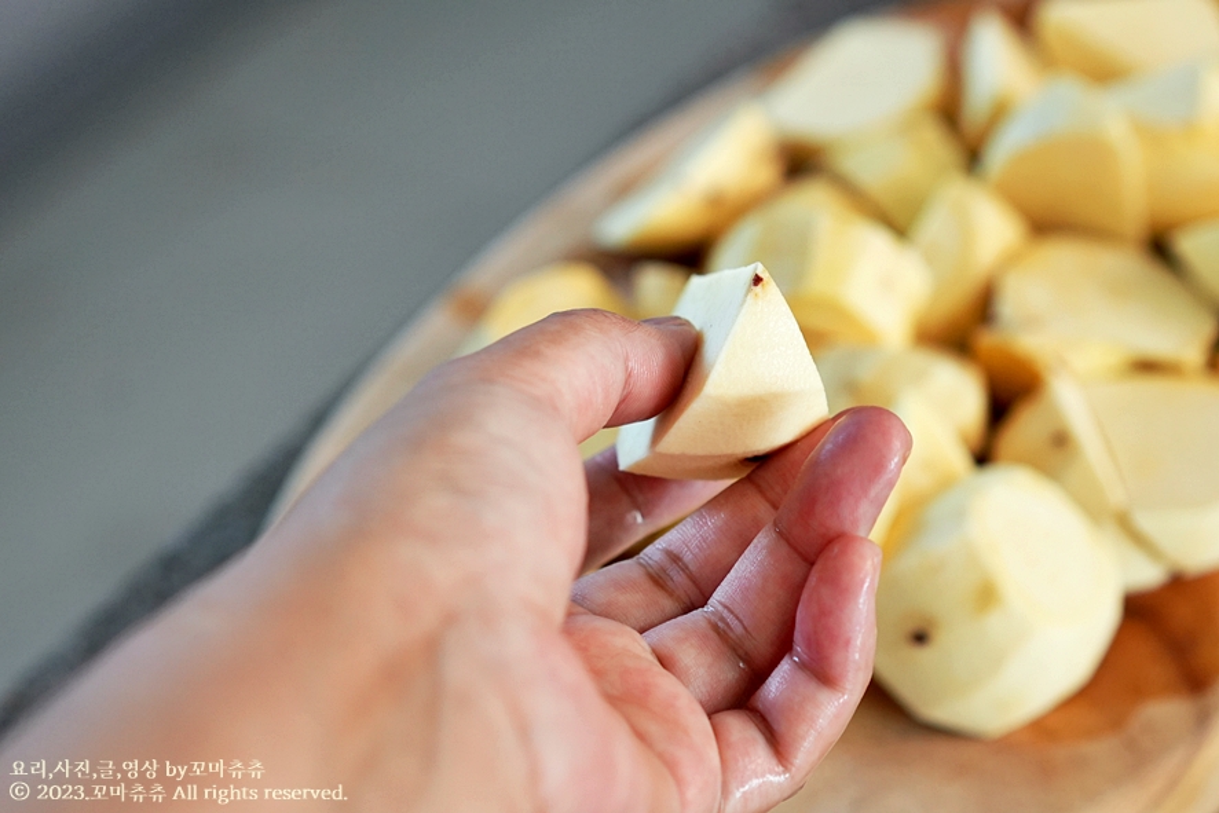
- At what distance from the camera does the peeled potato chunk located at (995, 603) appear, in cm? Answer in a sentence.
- Its depth is about 26.0 cm.
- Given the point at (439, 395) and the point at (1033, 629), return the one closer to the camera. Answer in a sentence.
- It's the point at (439, 395).
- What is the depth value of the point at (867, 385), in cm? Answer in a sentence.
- It's 29.2 cm away.
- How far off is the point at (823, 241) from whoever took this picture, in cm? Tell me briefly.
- Looks like 30.9 cm.
